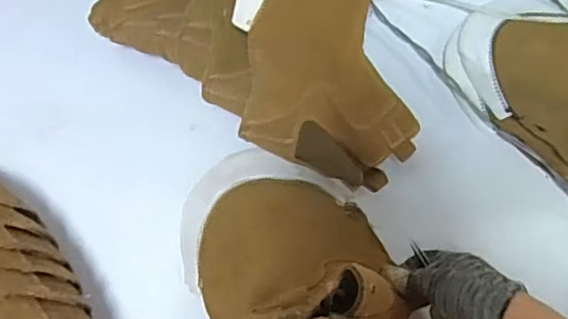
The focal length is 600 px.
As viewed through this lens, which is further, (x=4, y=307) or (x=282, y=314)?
(x=4, y=307)

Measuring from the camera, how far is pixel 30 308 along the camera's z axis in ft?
1.66

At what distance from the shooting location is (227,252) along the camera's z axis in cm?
58.0

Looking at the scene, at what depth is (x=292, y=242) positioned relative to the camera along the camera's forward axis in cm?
56.2

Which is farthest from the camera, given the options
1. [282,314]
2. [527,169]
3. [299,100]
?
[527,169]

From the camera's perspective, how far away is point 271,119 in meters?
0.55

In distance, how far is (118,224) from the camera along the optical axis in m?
0.66

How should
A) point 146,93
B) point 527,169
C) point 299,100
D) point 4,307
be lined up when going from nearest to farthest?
1. point 4,307
2. point 299,100
3. point 527,169
4. point 146,93

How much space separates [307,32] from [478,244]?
310mm

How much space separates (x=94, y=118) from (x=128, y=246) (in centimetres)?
15.6

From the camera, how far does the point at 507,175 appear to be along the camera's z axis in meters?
0.63

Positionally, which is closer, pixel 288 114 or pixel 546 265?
pixel 288 114

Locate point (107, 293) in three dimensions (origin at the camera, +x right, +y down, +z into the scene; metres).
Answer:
(-0.177, 0.135, 0.637)

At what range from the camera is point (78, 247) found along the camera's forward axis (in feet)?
2.12

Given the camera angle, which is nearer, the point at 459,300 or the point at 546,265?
the point at 459,300

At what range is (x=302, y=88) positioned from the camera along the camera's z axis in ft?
1.81

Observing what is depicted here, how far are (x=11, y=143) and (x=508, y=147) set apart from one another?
21.65 inches

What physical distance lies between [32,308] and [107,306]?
4.96 inches

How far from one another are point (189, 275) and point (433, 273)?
0.26 metres

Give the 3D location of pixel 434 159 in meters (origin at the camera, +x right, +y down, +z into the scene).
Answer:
(0.171, 0.000, 0.669)

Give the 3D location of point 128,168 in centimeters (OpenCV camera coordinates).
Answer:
(-17.0, 0.9, 68.1)

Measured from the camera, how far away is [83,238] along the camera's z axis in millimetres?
661

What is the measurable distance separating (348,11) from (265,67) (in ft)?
0.33
